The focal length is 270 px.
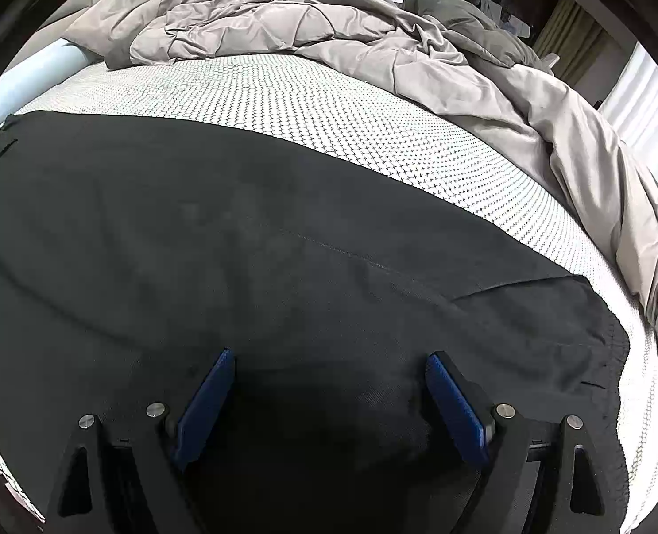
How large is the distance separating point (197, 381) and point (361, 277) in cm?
8.9

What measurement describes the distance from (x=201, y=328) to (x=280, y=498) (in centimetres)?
7.9

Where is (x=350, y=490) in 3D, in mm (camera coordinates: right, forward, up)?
(9, 81, -90)

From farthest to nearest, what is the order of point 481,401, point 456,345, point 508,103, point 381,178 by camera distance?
point 508,103
point 381,178
point 456,345
point 481,401

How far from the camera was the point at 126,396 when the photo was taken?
0.261 ft

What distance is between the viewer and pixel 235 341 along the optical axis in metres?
0.106

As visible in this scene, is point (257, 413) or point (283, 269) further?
point (283, 269)

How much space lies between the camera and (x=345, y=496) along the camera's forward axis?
7.9cm

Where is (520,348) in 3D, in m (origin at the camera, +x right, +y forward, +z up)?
(0.119, 0.130, -0.049)

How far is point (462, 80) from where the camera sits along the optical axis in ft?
1.219

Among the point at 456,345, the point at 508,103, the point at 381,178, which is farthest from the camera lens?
the point at 508,103

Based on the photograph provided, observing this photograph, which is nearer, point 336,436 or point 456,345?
point 336,436

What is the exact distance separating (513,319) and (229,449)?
17.3 centimetres

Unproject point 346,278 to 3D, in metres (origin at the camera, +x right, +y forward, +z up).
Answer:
(0.008, 0.131, -0.005)

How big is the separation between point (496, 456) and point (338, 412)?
0.067 metres

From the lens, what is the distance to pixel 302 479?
8.2 centimetres

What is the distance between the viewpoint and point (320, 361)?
109mm

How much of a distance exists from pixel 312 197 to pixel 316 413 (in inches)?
4.59

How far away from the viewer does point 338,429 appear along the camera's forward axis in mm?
95

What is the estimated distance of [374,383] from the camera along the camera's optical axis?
107 mm

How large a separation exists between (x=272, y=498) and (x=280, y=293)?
0.300ft

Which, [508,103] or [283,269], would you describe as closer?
[283,269]

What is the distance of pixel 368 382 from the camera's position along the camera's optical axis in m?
0.107
